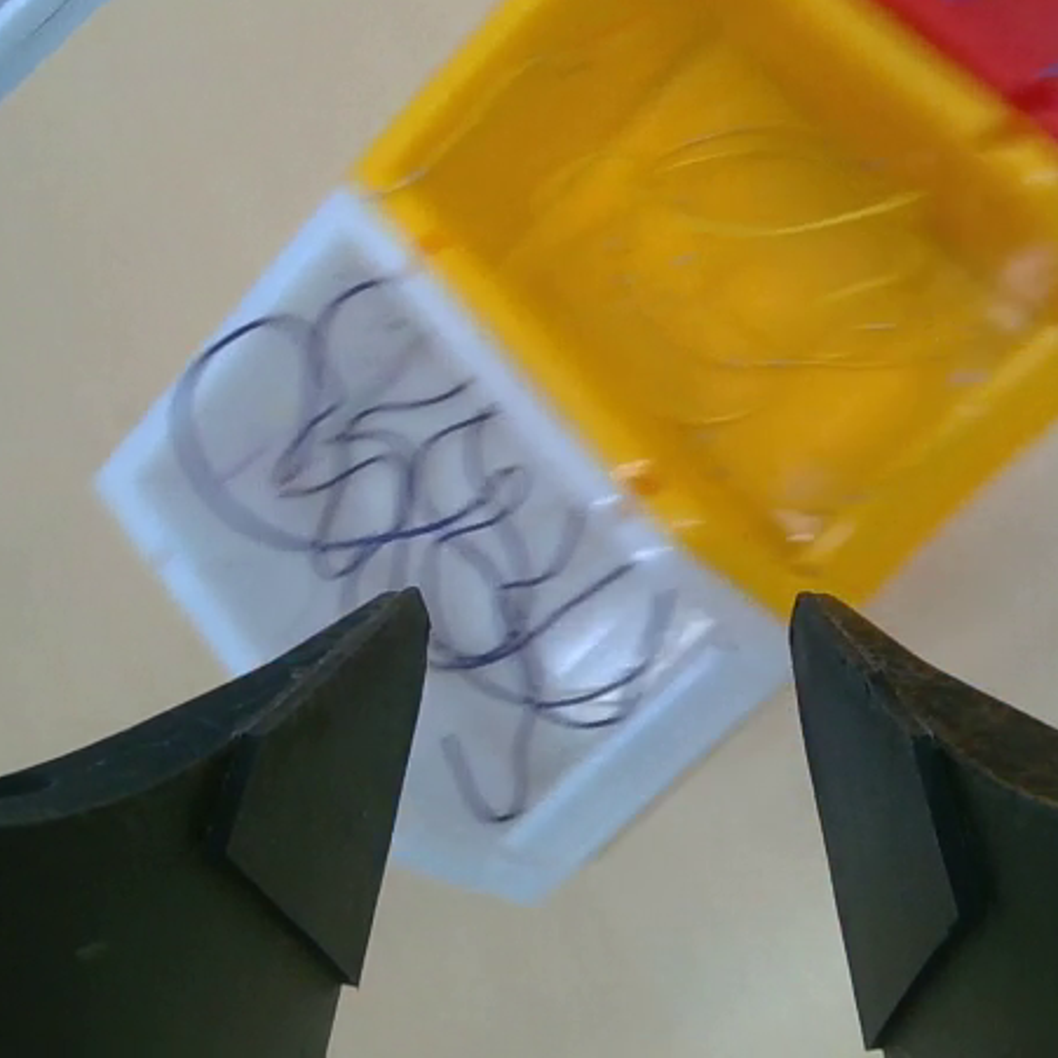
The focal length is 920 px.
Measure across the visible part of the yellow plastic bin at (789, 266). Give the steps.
Real span ≈ 12.1 cm
Opposite edges: (569, 421), (936, 54)
Span in the image = √((936 − 569)² + (421 − 54)²) = 519 px
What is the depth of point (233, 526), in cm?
28.4
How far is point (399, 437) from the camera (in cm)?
32.5
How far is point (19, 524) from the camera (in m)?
0.384
